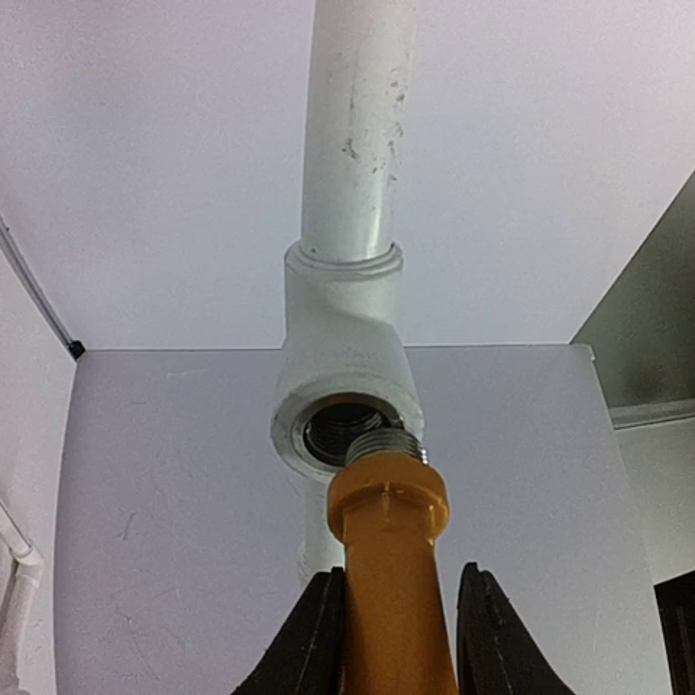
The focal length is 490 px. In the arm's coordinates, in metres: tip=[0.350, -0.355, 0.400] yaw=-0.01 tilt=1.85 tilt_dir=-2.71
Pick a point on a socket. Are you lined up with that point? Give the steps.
Socket: pixel (330, 432)
Spot straight below the gripper: (344, 597)
Error right in the image ≈ -0.030 m
Error up in the image ≈ -0.028 m (measured in the arm's xy plane; from this camera angle, the point appears above the landing spot)
Image right, in the arm's axes = (cos(yaw), sin(yaw)) = (cos(-0.01), sin(-0.01)) = (1.000, -0.010)
Image up, in the arm's axes = (-sin(yaw), cos(yaw)) = (0.010, 1.000)
Move = error right · image right + error up · image up = -0.030 · (1.000, -0.010) + (-0.028) · (0.010, 1.000) = (-0.030, -0.028) m
Target = tip + move = (0.350, -0.355) + (-0.030, -0.028) = (0.320, -0.383) m
Length of the move = √((-0.030)² + (-0.028)²) = 0.041 m
Lined up (within 0.02 m)? 0.041 ≥ 0.02, so no
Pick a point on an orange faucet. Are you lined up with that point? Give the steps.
Orange faucet: pixel (388, 507)
Spot straight below the gripper: (344, 597)
Error right in the image ≈ -0.008 m (measured in the arm's xy plane; from this camera angle, the point appears right of the landing spot)
Error up in the image ≈ -0.016 m (measured in the arm's xy plane; from this camera angle, the point appears above the landing spot)
Image right, in the arm's axes = (cos(yaw), sin(yaw)) = (cos(-0.01), sin(-0.01)) = (1.000, -0.010)
Image up, in the arm's axes = (-sin(yaw), cos(yaw)) = (0.010, 1.000)
Move = error right · image right + error up · image up = -0.008 · (1.000, -0.010) + (-0.016) · (0.010, 1.000) = (-0.008, -0.016) m
Target = tip + move = (0.350, -0.355) + (-0.008, -0.016) = (0.342, -0.371) m
Length of the move = √((-0.008)² + (-0.016)²) = 0.018 m
Lined up (within 0.02 m)? 0.018 < 0.02, so yes
